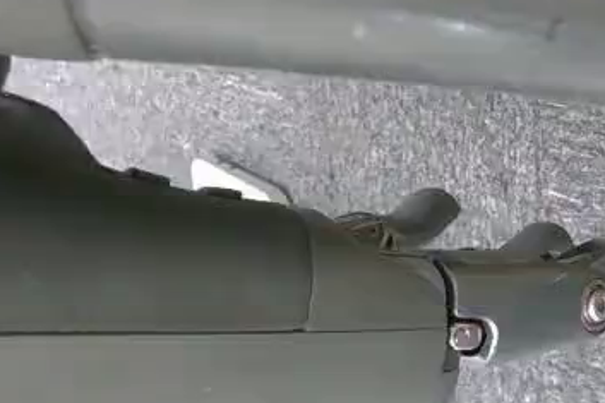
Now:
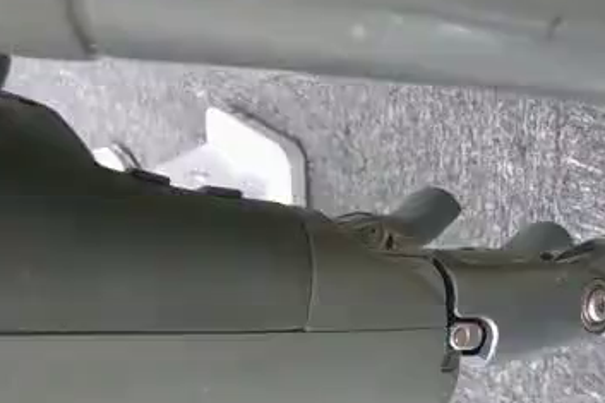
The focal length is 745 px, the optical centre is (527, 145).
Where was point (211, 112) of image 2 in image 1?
[197, 163]
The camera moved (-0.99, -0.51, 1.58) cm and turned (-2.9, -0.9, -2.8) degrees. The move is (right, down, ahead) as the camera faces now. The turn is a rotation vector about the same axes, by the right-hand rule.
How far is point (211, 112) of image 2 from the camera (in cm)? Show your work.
In image 1: (197, 163)
Lens distortion: small
With the camera's turn undone = (197, 163) rotated by (2.9, 0.9, 2.8) degrees = (211, 110)
Parallax in y = 110 - 112 = -2 px, too small to triangulate
Depth: about 142.0 cm
